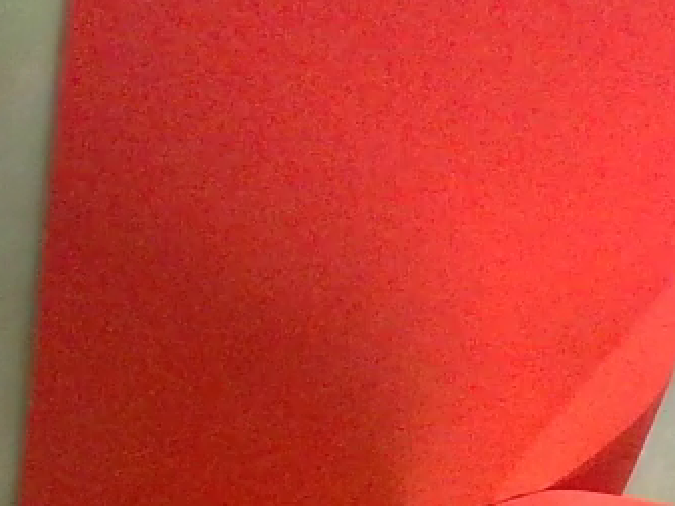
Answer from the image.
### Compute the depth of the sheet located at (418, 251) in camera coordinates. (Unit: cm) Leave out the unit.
7.4

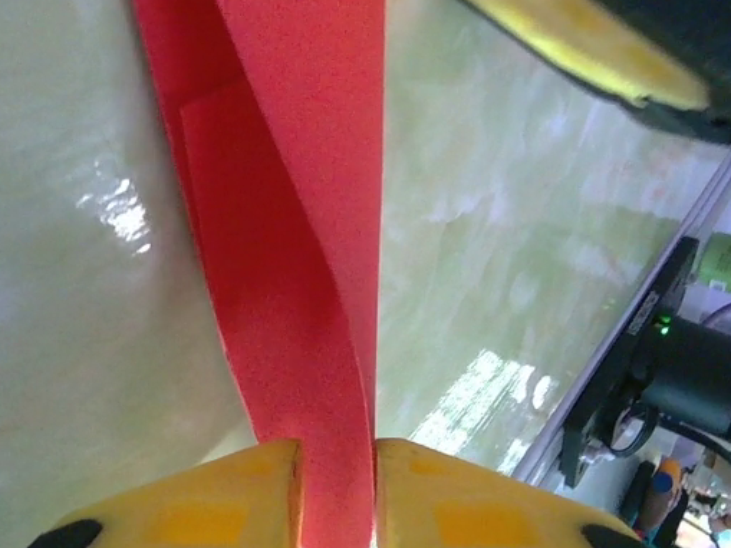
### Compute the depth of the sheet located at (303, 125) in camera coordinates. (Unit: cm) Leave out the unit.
8.1

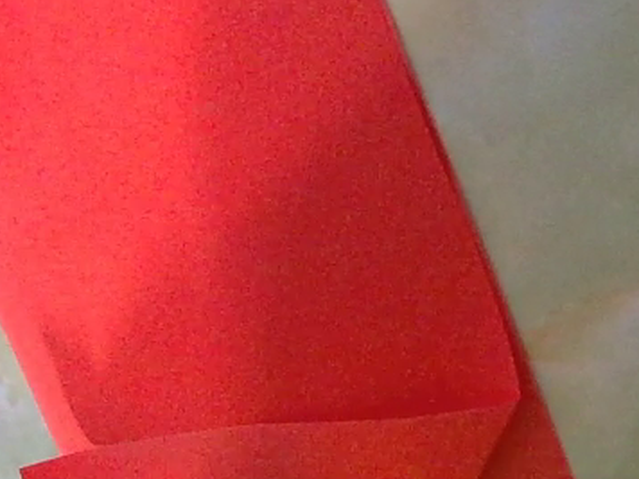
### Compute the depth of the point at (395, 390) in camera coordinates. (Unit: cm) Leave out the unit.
7.2

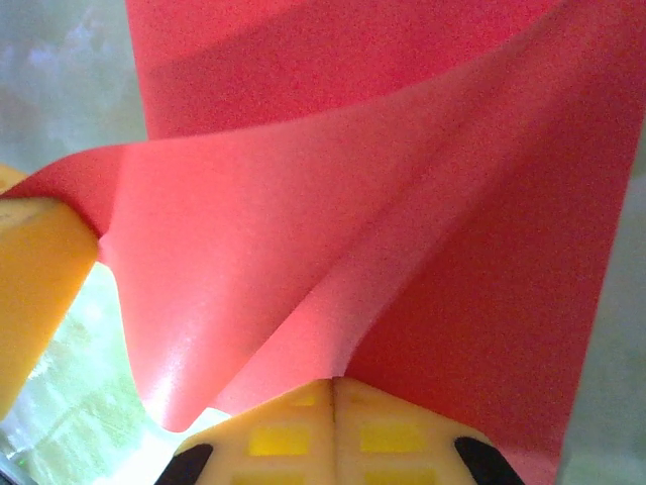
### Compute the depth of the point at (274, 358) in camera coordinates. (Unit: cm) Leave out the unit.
9.8

